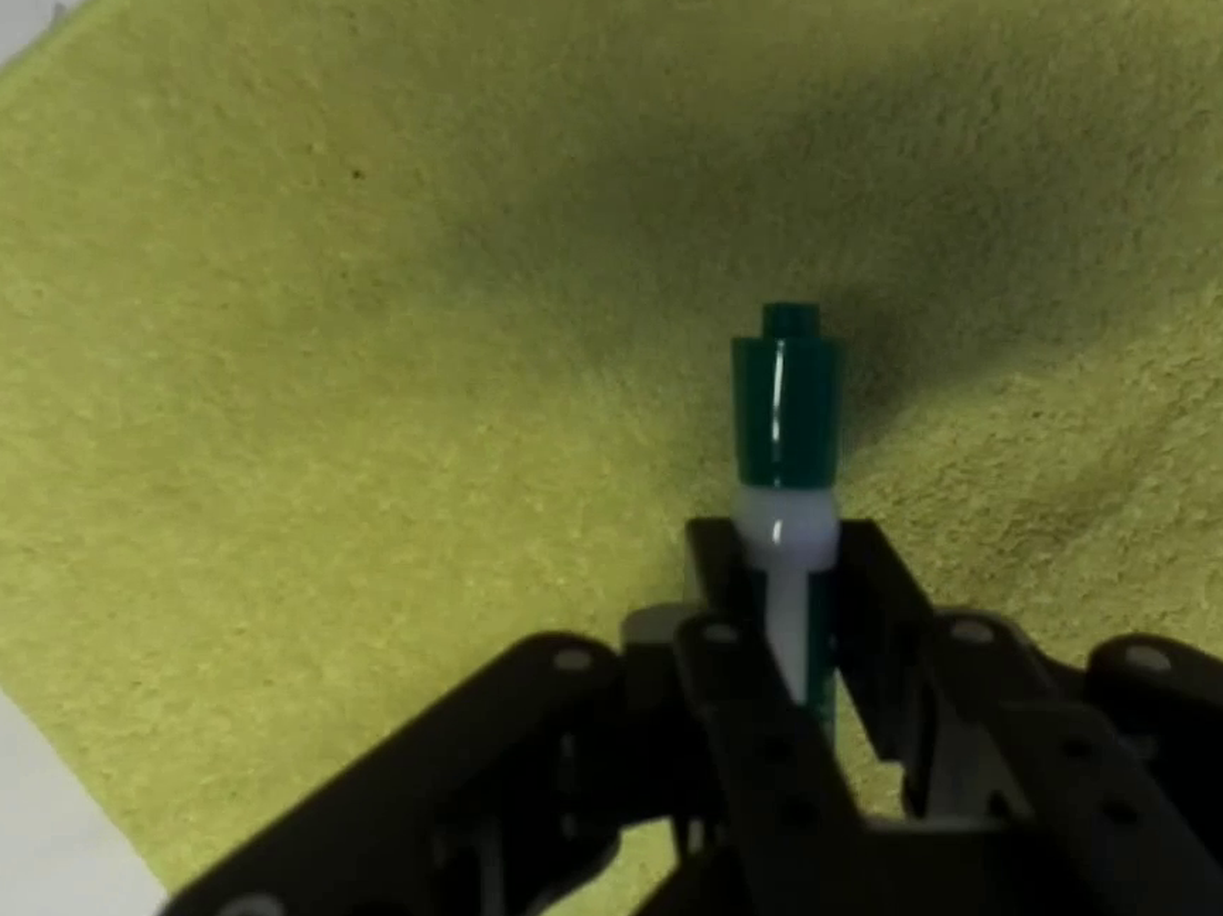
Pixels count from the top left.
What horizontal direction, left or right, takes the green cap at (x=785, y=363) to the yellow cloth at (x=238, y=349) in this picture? left
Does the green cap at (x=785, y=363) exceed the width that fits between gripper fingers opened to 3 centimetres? no
